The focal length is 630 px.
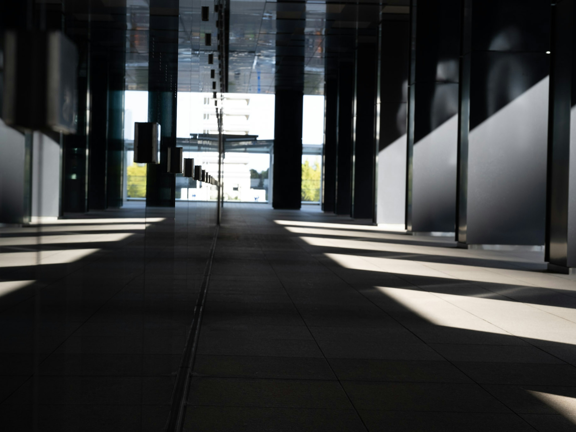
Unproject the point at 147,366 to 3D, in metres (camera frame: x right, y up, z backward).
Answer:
(-0.49, -0.53, -2.20)

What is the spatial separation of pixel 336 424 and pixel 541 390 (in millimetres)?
1493

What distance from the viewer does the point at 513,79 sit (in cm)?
1377

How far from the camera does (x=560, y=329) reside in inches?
231

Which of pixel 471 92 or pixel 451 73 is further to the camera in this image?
pixel 451 73

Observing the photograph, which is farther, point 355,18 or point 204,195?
point 355,18

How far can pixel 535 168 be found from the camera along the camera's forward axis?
13850mm

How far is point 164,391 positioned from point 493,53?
42.6 feet

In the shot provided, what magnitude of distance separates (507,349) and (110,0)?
459 cm

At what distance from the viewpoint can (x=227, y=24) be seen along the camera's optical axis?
21182 mm

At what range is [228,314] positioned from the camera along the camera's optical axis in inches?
241

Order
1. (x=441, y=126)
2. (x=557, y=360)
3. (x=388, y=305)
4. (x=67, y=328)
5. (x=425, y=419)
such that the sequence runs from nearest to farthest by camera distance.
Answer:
1. (x=67, y=328)
2. (x=425, y=419)
3. (x=557, y=360)
4. (x=388, y=305)
5. (x=441, y=126)

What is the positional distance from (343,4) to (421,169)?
614 centimetres

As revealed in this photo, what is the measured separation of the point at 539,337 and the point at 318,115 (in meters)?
40.9

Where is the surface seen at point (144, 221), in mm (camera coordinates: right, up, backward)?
(-485, -20, -2121)

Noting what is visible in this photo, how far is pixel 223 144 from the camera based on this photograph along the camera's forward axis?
2938cm

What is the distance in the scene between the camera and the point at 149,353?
2.31 metres

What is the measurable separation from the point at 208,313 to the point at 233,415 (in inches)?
111

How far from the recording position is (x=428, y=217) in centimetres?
1805

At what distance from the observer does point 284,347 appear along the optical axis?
4880 millimetres

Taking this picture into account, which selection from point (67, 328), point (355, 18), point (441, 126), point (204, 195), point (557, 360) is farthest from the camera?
point (355, 18)

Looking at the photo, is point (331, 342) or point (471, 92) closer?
point (331, 342)

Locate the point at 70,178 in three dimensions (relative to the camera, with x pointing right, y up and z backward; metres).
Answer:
(-0.36, 0.06, -1.03)
